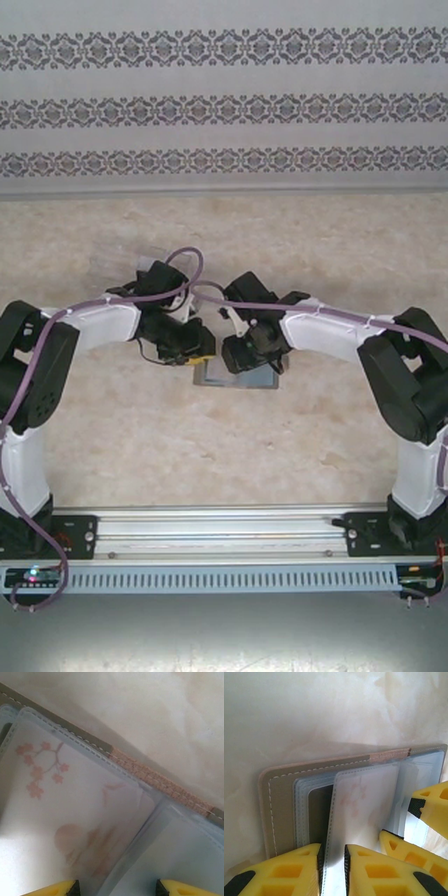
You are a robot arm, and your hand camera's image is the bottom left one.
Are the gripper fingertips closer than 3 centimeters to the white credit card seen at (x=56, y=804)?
No.

